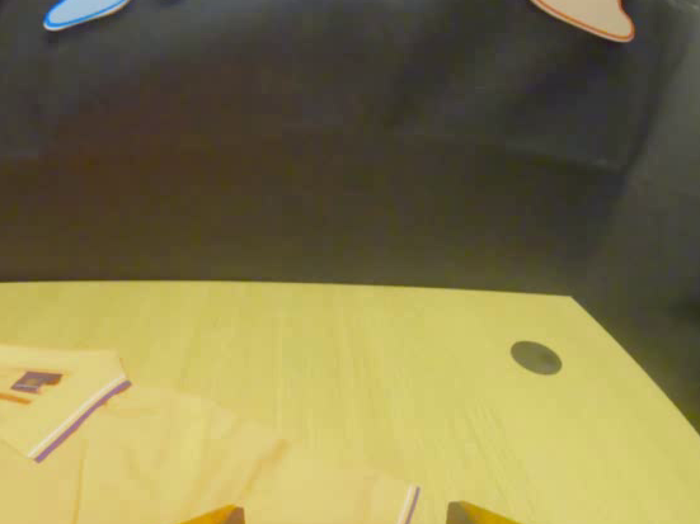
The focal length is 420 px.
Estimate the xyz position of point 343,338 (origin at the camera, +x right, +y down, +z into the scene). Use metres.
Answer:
(-0.006, 0.077, 0.358)

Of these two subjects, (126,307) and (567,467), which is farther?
(126,307)

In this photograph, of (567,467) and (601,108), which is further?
(601,108)

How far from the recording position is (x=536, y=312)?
0.438 meters

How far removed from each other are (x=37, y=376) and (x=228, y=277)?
0.784 feet

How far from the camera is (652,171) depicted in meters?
0.382

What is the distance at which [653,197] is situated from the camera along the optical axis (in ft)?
1.283

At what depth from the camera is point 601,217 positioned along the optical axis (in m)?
0.431

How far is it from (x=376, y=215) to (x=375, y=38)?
0.669 feet

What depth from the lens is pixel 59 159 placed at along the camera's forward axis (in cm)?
33.5

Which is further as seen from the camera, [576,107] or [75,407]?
[576,107]

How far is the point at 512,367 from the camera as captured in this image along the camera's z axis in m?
0.333

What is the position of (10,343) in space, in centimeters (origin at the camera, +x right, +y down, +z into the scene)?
(-33.8, 6.9, 29.2)

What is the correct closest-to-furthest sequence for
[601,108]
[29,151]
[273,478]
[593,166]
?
[273,478]
[29,151]
[601,108]
[593,166]

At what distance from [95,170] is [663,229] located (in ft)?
2.120

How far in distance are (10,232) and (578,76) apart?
66.2cm

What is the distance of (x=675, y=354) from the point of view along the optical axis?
42.5 cm

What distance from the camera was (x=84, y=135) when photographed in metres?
0.328

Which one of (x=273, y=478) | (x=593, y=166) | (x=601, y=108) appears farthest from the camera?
(x=593, y=166)

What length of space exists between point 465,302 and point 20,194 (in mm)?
532

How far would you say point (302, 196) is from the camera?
0.396 meters

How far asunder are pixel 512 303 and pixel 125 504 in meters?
0.443

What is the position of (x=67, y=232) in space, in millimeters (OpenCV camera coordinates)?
(-315, -55, 380)
